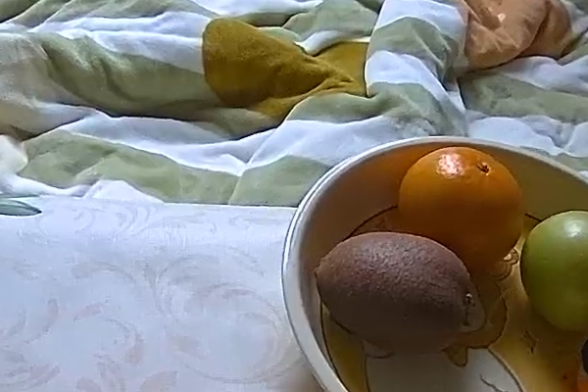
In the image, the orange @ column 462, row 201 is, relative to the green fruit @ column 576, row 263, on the left.
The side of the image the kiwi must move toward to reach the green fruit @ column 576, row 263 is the right.
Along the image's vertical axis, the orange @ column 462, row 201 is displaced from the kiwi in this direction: up.
